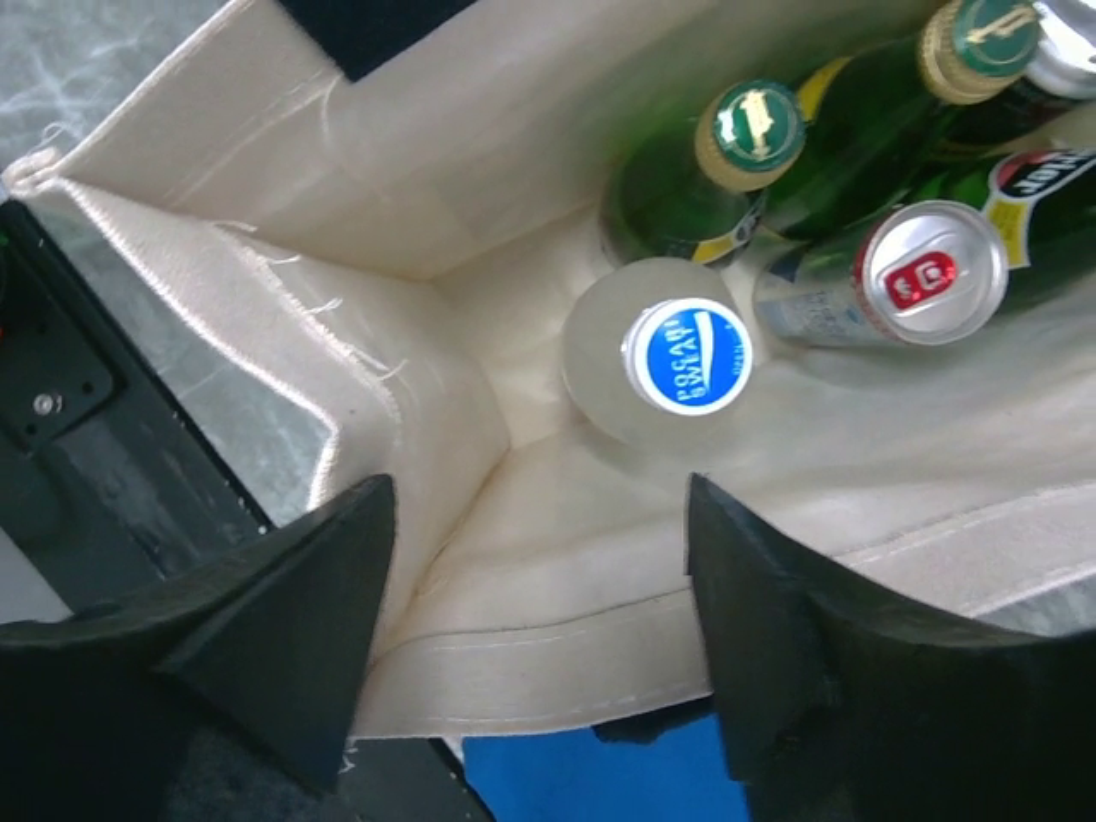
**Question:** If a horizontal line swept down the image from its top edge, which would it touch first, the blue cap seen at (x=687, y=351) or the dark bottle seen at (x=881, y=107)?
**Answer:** the dark bottle

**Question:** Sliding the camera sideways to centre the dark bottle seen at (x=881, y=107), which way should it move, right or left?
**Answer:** right

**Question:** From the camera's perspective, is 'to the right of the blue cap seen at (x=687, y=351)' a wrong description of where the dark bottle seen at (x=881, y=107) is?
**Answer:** no

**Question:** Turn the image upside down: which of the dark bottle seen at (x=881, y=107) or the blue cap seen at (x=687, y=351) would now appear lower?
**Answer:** the dark bottle

